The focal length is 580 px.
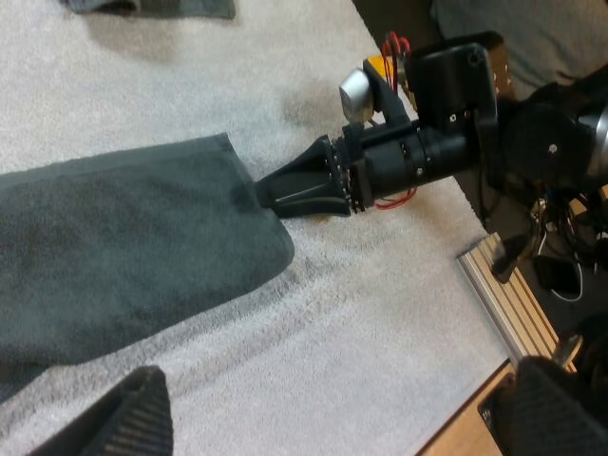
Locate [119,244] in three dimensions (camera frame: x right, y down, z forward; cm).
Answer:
(-14.8, 0.5, 43.5)

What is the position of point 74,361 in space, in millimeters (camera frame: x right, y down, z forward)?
(-161, 82, 388)

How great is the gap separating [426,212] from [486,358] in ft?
0.573

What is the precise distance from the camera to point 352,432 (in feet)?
1.628

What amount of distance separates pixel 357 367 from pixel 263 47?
0.340 metres

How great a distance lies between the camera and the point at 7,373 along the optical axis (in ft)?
1.186

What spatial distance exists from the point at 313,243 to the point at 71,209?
21.5cm

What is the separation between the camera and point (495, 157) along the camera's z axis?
41.4 centimetres

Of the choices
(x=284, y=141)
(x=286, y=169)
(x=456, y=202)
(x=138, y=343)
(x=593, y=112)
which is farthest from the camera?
(x=456, y=202)

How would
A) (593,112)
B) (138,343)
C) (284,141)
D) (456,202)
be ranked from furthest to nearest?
(456,202)
(284,141)
(138,343)
(593,112)

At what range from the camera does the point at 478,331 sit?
642 mm

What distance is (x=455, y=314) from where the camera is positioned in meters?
0.630

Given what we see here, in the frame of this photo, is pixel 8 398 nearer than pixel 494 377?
Yes

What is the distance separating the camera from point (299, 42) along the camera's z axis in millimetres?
646

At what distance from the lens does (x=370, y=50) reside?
72.1 cm

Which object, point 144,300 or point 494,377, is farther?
point 494,377

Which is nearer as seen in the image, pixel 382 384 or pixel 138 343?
pixel 138 343

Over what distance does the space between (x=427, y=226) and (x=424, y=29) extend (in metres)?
0.706

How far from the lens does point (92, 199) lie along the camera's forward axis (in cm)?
43.7

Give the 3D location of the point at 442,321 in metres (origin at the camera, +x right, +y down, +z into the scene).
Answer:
(0.133, 0.088, 0.614)

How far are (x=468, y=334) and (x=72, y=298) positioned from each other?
40.9cm

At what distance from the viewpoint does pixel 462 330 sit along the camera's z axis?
62.7cm

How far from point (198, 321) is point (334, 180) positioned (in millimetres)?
154
